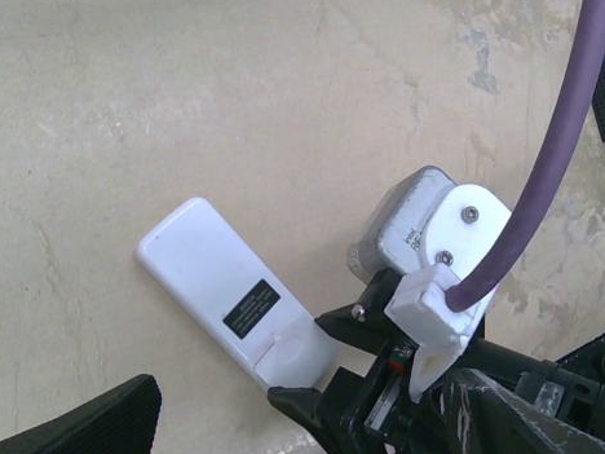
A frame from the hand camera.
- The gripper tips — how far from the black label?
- I estimate 195 millimetres.
